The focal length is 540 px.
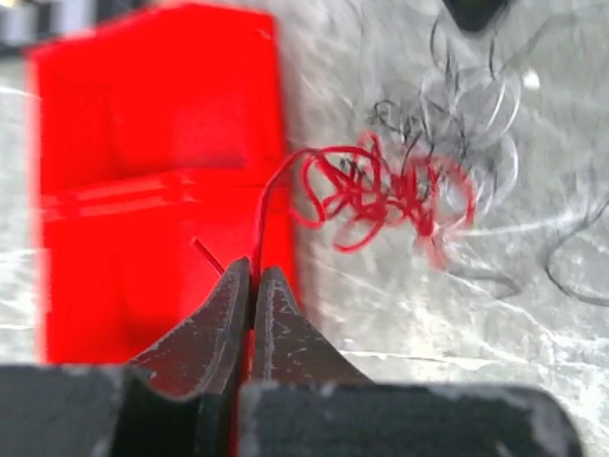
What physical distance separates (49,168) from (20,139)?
147mm

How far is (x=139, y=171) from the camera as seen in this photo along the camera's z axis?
44.4cm

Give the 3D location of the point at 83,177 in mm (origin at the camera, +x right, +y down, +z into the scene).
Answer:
(-173, -40, 416)

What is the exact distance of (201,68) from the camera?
42.0 centimetres

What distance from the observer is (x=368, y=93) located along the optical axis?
0.37 meters

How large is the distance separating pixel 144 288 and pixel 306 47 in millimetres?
229

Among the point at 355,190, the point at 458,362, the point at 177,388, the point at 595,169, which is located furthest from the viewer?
the point at 355,190

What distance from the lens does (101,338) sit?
1.369ft

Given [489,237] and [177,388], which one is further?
[489,237]

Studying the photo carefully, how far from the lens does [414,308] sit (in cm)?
35.9

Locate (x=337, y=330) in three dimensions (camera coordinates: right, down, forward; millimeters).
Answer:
(22, 70, 378)

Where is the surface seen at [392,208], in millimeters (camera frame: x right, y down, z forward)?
(58, -14, 365)

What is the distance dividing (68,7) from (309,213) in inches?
11.24

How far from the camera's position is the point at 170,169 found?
1.419ft

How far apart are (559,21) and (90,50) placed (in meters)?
0.31

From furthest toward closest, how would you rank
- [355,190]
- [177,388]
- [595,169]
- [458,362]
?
1. [355,190]
2. [458,362]
3. [595,169]
4. [177,388]

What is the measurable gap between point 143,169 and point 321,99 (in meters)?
0.16

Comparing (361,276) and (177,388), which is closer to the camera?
(177,388)

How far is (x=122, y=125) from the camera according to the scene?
451 mm

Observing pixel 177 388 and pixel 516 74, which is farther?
pixel 516 74

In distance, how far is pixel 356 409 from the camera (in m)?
0.03

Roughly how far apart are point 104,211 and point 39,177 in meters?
0.07

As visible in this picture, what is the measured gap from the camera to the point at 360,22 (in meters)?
0.38
